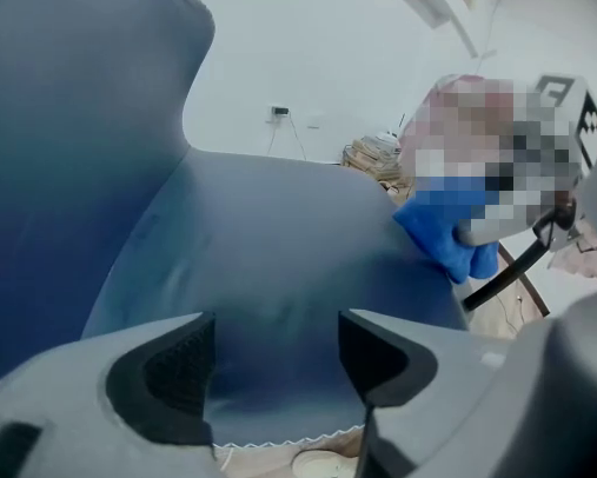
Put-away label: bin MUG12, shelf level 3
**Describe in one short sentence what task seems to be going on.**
A chair seems to be getting wiped with a blue cloth.

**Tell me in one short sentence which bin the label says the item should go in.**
The item should go in bin MUG12.

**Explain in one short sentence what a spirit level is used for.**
A spirit level is used to check whether a surface is perfectly horizontal or vertical.

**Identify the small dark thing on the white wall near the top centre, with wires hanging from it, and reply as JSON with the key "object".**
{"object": "plug in a wall outlet"}

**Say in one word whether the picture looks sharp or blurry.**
Blurry

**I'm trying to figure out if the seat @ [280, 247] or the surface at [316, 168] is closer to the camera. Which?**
the seat @ [280, 247]

